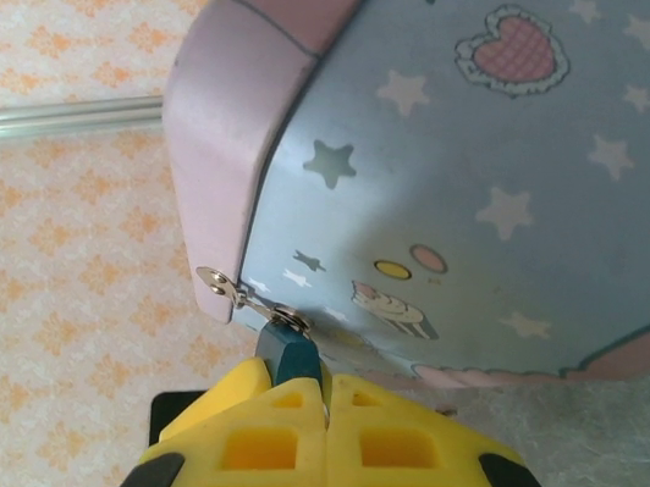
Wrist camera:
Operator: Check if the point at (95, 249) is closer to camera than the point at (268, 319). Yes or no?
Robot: no
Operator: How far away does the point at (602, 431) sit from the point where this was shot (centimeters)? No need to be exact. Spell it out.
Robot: nineteen centimetres
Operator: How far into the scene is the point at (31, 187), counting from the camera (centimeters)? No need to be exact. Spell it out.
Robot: seventy-one centimetres
